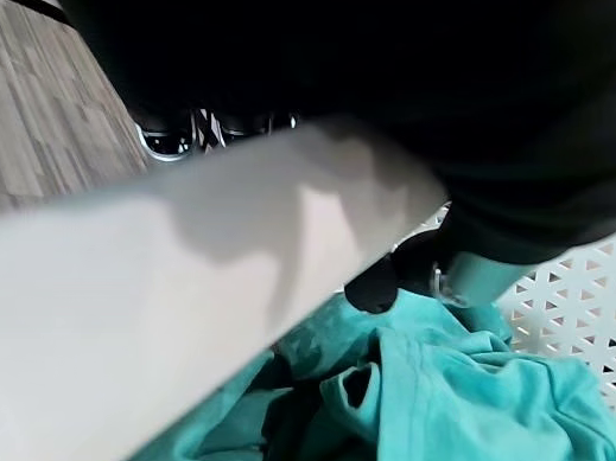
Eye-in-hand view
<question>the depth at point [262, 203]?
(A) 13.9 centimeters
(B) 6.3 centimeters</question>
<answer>B</answer>
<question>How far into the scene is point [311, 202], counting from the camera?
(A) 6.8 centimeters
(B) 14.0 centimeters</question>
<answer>A</answer>
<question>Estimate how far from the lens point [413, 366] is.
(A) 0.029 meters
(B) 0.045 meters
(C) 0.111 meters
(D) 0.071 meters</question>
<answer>C</answer>
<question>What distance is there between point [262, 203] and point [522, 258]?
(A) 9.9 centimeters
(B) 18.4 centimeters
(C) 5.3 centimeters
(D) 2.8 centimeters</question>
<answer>C</answer>
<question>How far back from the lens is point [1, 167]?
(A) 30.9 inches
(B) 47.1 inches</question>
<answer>A</answer>
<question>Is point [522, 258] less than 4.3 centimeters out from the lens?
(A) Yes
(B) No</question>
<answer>B</answer>
